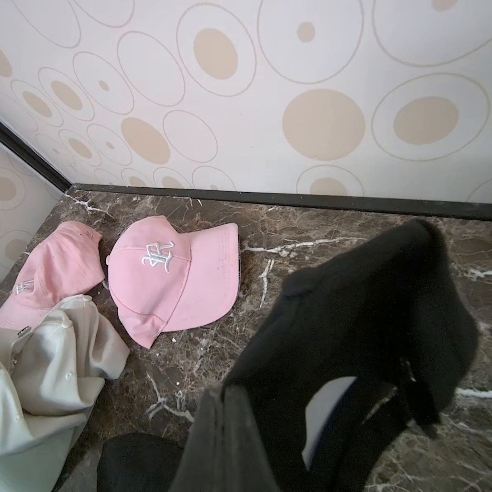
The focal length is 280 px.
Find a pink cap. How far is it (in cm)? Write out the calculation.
Position in the image: (171, 272)
Edge pixels: (109, 283), (238, 279)
Size in pixels = sqrt((238 - 109)^2 + (283 - 279)^2) = 129 px
Physical size: about 18.6 cm
Distance from the camera = focal length * physical size / size in pixels = 280 * 18.6 / 129 = 40.4 cm
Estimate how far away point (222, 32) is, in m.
0.31
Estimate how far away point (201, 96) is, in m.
0.40
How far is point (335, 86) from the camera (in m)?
0.31
